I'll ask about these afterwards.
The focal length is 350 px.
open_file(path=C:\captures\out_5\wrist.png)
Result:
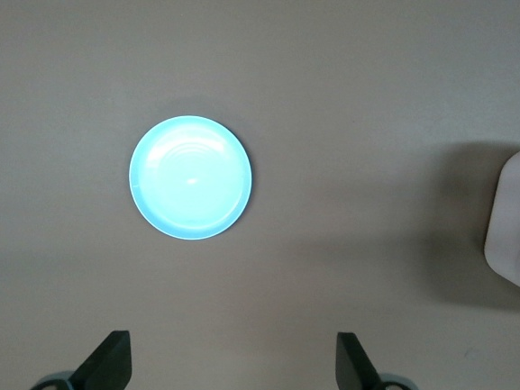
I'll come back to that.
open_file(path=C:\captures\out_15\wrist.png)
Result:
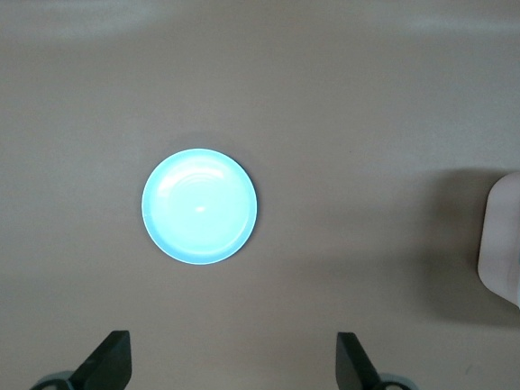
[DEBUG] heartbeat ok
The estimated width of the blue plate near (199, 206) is 18.7 centimetres.
